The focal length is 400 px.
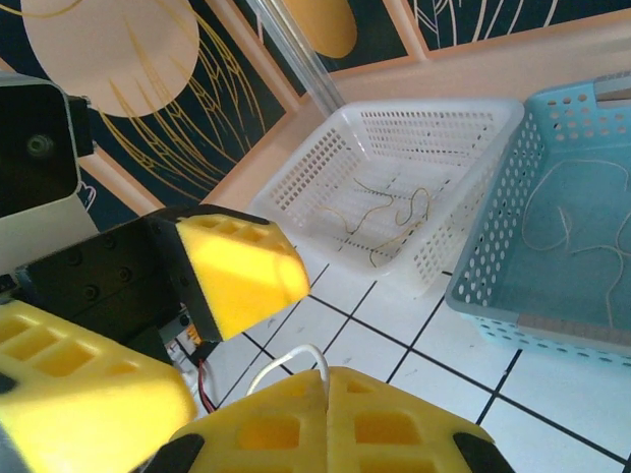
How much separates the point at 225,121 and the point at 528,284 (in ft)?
1.947

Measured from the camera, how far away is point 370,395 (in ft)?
0.249

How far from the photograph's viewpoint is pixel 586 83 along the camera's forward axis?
418 millimetres

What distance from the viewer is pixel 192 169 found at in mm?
745

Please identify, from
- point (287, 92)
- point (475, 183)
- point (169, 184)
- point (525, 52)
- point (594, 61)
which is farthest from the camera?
point (287, 92)

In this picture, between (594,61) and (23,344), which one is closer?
(23,344)

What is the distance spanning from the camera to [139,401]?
8.9 centimetres

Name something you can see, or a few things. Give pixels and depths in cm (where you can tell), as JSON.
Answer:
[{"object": "white basket", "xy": [469, 117], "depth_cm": 49.2}, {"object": "yellowish cable", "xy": [380, 207]}, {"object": "light blue basket", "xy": [500, 209], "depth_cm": 40.9}, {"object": "pale cable", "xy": [568, 229]}, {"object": "thin white cable", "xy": [303, 349]}]

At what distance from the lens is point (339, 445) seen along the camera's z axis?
0.060m

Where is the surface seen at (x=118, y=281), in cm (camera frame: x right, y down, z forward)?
(-8.0, 1.8, 16.3)

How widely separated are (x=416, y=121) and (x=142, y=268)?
0.490 meters

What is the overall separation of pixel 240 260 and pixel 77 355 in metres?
0.068

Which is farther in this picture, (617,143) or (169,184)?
(169,184)

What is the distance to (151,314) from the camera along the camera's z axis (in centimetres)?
17.6

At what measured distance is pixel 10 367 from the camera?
0.090 metres

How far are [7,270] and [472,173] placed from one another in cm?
37.6

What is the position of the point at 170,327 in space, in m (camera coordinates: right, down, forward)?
(-0.069, 0.043, 0.190)

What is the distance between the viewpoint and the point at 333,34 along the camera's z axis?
728 mm
